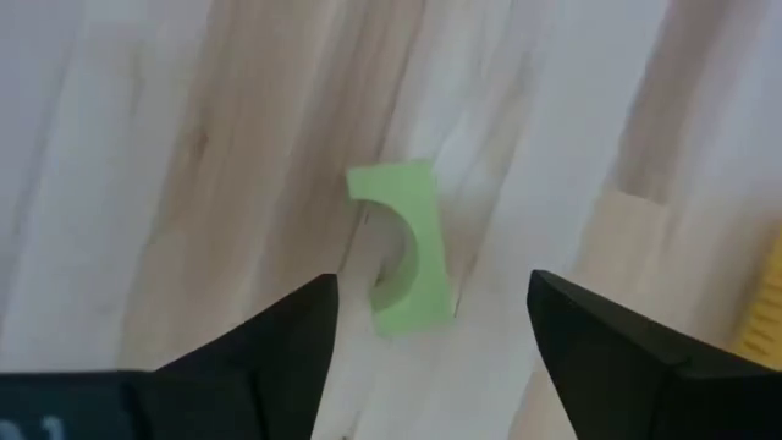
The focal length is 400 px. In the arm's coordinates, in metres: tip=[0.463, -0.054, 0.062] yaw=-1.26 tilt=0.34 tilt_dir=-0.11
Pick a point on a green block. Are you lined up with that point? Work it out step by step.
Green block: at (411, 297)
Spot straight below the gripper: (407, 263)
Error right in the image ≈ -0.001 m
Error up in the image ≈ -0.011 m
Image right, in the arm's axes = (cos(yaw), sin(yaw)) = (cos(-1.26), sin(-1.26)) = (0.306, -0.952)
Image up, in the arm's axes = (-sin(yaw), cos(yaw)) = (0.952, 0.306)
Move = error right · image right + error up · image up = -0.001 · (0.306, -0.952) + (-0.011) · (0.952, 0.306) = (-0.011, -0.002) m
Goal = tip + move = (0.463, -0.054) + (-0.011, -0.002) = (0.452, -0.056) m
Distance to move = √((-0.011)² + (-0.002)²) = 0.011 m
Lined up (within 0.02 m)? 0.011 < 0.02, so yes
